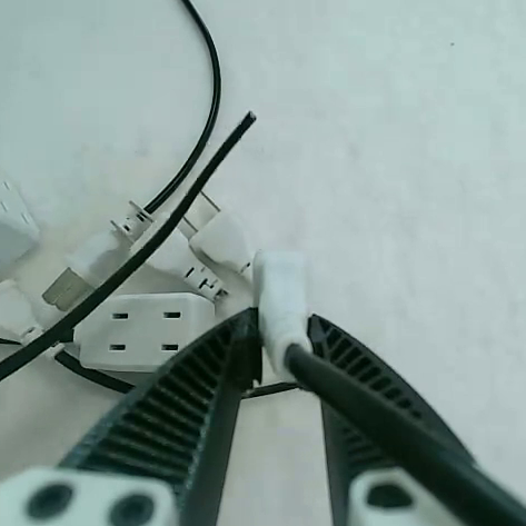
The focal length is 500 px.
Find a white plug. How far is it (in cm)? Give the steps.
Position in the image: (279, 293)
Endpoints: (260, 317), (308, 313)
Apparent size = √((308 - 260)² + (317 - 313)²) = 48 px
True size ≈ 1.2 cm
Distance = focal length × true size / apparent size = 500 × 1.2 / 48 = 12.5 cm
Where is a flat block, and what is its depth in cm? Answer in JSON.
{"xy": [145, 330], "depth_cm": 18.6}
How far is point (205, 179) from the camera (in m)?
0.217
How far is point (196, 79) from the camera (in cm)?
23.5
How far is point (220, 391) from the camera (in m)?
0.102
